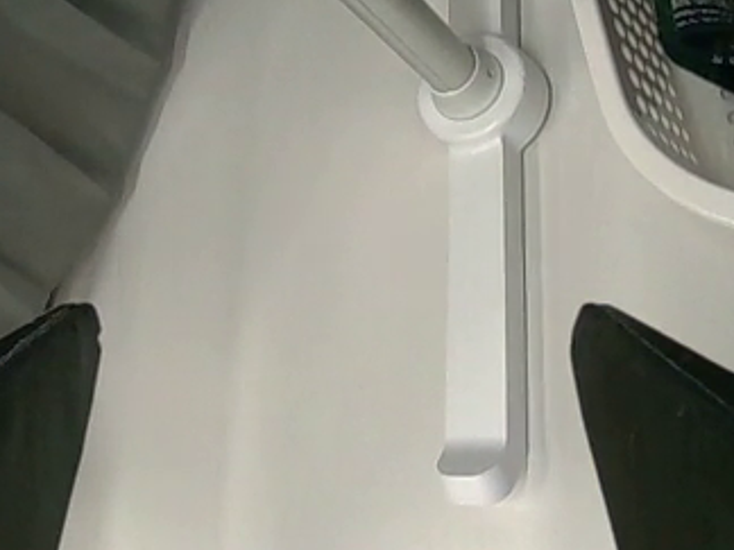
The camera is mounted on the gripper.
the point at (467, 512) z-depth ... 38.6 centimetres.
3D dist the point at (721, 456) to the point at (436, 272) ... 32.9 centimetres.
measured distance the point at (250, 112) to the point at (467, 512) ... 25.8 centimetres.
the point at (288, 453) depth ... 43.6 centimetres.
nearer item, the point at (436, 272) vs the point at (721, 456) ... The point at (721, 456).
the point at (114, 465) → the point at (288, 453) length ... 11.4 centimetres.
camera distance the point at (250, 112) minus the point at (730, 179) ... 14.7 centimetres.
the point at (114, 465) z distance from camera ... 48.8 centimetres.
